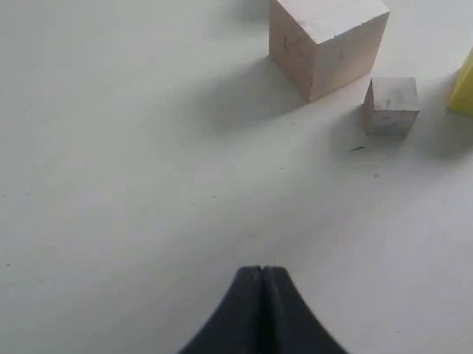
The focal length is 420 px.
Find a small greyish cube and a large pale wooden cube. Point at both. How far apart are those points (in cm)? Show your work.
Small greyish cube: at (392, 104), depth ≈ 38.2 cm
Large pale wooden cube: at (327, 44), depth ≈ 36.8 cm
Gap across the image ≈ 7.8 cm
Depth gap = 38.2 - 36.8 = 1.4 cm
Total distance = √(gap across the image² + depth gap²) = √(7.8² + 1.4²) = 7.9 cm
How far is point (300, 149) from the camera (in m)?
0.408
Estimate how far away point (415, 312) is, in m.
0.336
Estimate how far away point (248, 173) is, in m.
0.396
